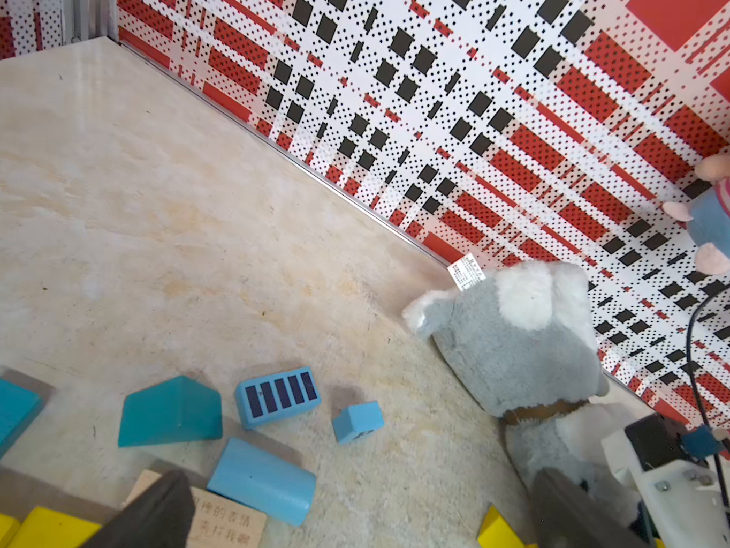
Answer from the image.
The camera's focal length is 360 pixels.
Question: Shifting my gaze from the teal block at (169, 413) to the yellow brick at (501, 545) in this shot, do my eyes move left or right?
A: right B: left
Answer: A

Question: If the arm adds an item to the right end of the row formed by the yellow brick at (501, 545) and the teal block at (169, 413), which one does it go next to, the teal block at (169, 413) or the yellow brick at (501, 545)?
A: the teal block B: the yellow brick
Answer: B

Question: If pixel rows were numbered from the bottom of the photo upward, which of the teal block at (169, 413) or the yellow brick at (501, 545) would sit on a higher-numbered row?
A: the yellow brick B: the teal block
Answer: B

